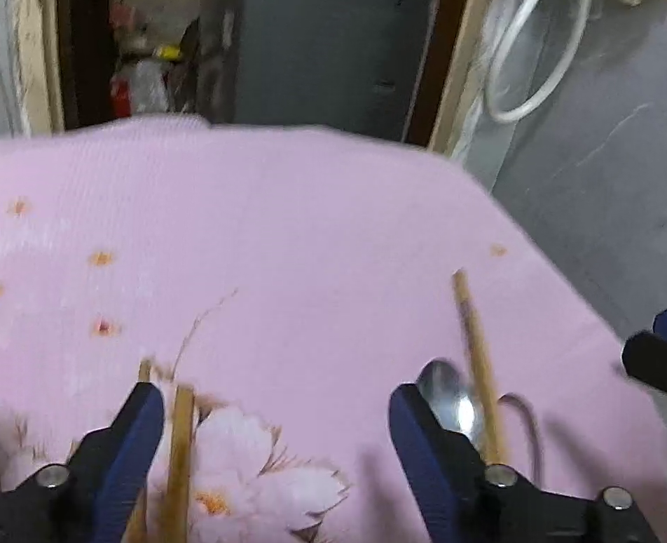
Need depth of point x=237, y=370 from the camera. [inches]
Approx. 7.4 in

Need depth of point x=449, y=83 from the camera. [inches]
Approx. 28.8 in

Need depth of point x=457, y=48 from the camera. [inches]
Approx. 27.1 in

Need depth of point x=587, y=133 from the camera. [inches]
Approx. 23.9 in

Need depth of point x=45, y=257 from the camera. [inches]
Approx. 7.9 in

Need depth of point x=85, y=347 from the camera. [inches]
Approx. 6.8 in

